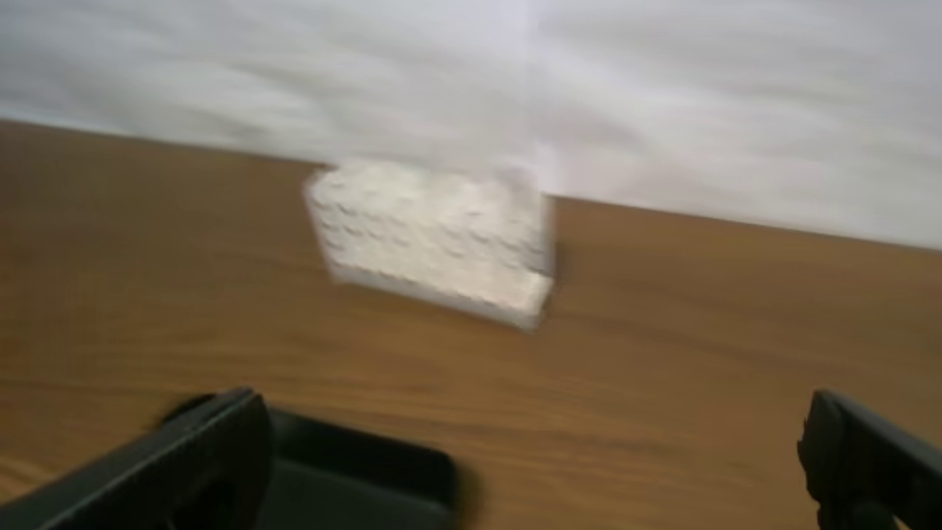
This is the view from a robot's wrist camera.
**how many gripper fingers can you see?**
Two gripper fingers are visible, one on each side.

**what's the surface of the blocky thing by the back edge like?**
It's covered in rows of small raised bumps.

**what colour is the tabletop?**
The tabletop is brown.

**Across, is the item at (439, 239) bigger than 0.2m? True or false?**
false

**What size is the item at (439, 239) along its longest edge (m)?**
~0.197m

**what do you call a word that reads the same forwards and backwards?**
A palindrome

